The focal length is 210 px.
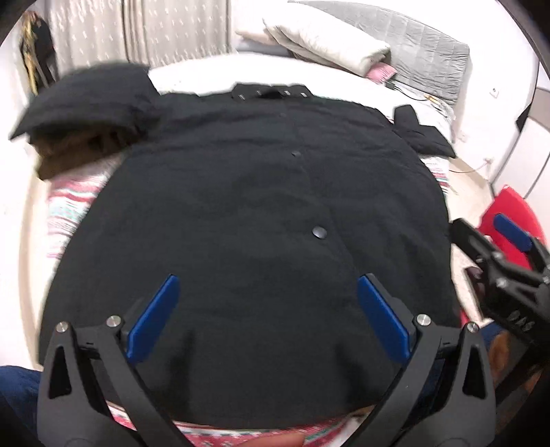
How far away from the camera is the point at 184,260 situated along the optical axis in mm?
181

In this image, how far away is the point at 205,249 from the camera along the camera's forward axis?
18.9 cm

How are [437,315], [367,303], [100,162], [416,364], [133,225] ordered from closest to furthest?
[416,364] < [367,303] < [437,315] < [133,225] < [100,162]

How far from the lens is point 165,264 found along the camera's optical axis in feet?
0.579

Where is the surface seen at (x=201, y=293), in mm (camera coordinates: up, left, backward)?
(-61, 55, -162)

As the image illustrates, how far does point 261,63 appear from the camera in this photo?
2.081ft

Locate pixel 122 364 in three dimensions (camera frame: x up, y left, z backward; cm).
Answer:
(-4.9, 4.9, -4.6)

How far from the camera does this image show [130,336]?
0.060 meters

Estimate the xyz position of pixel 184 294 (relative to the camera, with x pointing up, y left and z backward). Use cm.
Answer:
(-6.3, 7.0, -16.0)

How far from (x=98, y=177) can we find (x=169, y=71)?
1.760 ft

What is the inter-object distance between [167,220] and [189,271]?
0.217 feet

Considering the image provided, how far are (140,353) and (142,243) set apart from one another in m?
0.151

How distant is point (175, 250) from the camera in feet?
0.611

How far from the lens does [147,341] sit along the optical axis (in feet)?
0.232

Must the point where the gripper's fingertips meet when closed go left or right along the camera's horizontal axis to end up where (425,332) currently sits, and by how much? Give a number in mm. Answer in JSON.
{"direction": "right", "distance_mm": 63}

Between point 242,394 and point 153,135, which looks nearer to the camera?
point 242,394

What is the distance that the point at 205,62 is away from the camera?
607 mm

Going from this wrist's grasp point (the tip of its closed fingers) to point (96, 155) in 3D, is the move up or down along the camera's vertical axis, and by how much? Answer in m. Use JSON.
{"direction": "up", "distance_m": 0.155}

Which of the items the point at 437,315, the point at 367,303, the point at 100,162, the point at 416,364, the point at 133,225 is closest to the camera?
the point at 416,364

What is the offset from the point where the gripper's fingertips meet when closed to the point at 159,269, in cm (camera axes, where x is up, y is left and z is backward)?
(-1.1, 9.9, -4.3)

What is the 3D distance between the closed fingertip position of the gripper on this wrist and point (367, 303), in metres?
0.063

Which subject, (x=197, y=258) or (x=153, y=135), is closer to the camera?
(x=197, y=258)

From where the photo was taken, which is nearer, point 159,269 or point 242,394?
point 242,394

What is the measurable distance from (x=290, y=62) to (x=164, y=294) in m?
0.900

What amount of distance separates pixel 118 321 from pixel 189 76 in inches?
27.58

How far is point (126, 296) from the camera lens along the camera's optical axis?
153 millimetres
